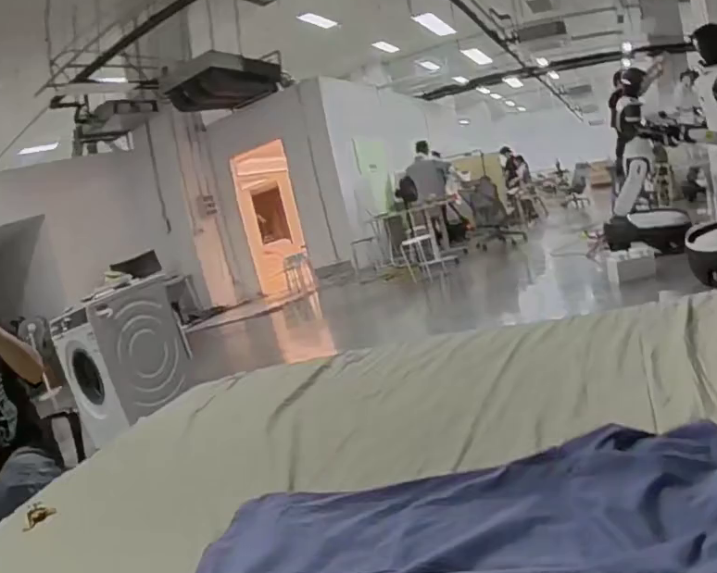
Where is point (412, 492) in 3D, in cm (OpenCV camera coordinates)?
(5.5, 24.3, 59.4)

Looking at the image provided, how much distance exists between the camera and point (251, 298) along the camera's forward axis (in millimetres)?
8274

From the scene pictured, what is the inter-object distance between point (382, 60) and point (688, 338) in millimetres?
7948

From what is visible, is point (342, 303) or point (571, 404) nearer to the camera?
point (571, 404)

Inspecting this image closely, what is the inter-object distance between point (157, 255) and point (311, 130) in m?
3.03

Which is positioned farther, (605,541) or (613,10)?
(613,10)

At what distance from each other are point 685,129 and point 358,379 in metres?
2.29

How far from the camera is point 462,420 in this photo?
2.481 ft

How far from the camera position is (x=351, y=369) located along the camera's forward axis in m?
1.22

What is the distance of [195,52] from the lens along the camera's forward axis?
750.7 cm

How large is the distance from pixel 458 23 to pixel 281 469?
26.278ft

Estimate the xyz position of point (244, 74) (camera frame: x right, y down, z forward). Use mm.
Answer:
(-1799, -2975, 7297)

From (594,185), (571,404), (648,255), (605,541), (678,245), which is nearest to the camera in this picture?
(605,541)

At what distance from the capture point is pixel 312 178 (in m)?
7.83

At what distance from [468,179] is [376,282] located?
180.5 cm

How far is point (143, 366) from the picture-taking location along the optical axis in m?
2.93

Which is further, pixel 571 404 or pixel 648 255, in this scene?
pixel 648 255

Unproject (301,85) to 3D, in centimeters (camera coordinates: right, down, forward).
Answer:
(-100.4, -294.2, 768.8)

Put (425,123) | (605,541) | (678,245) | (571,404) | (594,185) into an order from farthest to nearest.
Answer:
(425,123)
(594,185)
(678,245)
(571,404)
(605,541)

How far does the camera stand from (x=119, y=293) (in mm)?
2875

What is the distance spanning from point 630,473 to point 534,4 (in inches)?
330.91

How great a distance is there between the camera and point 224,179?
8355mm

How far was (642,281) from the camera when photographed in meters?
3.12
